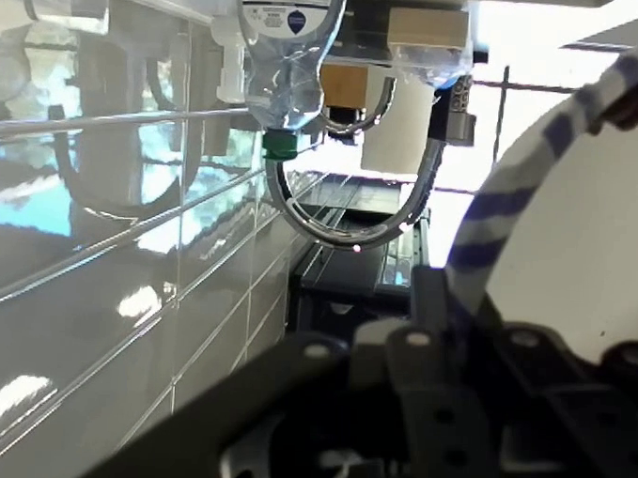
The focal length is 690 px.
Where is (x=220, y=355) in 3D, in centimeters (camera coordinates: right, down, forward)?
(-15.8, 18.6, 109.9)

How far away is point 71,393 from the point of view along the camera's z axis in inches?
22.82

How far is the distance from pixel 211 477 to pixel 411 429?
0.027 metres

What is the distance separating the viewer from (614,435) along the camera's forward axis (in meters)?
0.094

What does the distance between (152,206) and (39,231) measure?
0.221 m

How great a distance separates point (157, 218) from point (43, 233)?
0.762 ft

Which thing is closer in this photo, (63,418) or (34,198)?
(34,198)

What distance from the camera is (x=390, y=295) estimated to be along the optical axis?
1778 millimetres

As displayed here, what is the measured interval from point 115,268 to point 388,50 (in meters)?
0.842

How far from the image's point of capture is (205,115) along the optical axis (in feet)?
2.714

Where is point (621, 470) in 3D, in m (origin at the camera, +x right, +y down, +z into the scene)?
(0.038, 0.029, 0.087)

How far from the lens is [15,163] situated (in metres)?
0.438

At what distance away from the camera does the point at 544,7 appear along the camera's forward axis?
1179 millimetres

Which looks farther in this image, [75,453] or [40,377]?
[75,453]

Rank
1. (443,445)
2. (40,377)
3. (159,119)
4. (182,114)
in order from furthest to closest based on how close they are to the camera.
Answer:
1. (182,114)
2. (159,119)
3. (40,377)
4. (443,445)

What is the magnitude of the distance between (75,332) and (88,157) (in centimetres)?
14.6

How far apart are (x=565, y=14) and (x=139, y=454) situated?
4.248ft

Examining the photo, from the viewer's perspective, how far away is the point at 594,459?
89 mm

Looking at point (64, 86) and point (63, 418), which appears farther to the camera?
point (63, 418)

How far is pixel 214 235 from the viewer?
0.968 meters

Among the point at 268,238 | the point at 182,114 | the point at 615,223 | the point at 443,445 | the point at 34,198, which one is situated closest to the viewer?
the point at 443,445

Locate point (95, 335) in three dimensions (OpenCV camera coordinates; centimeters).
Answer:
(-19.8, 8.6, 60.8)

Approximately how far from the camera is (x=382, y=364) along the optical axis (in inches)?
4.89
